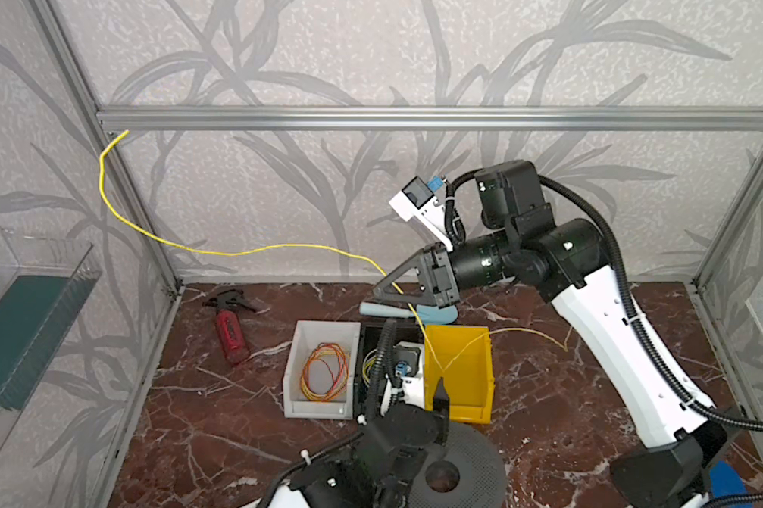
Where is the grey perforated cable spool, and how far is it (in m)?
(476, 503), 0.847 m
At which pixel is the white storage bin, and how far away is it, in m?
(322, 369), 1.015 m
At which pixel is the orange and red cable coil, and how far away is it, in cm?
(323, 376), 101.3 cm
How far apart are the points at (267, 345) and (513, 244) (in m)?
0.67
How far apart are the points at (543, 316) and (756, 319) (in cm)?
39.3
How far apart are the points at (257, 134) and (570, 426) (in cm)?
77.7
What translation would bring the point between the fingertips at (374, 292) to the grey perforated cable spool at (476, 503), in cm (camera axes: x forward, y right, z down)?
16.6, 14.3, 30.9
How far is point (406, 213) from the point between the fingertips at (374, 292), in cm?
10.5
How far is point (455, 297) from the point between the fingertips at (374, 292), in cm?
11.0
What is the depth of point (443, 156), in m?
1.05
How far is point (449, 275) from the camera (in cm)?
61.9
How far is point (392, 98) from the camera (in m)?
0.96
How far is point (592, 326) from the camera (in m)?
0.56
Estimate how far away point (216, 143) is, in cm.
102.3
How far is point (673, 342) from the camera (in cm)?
114.1
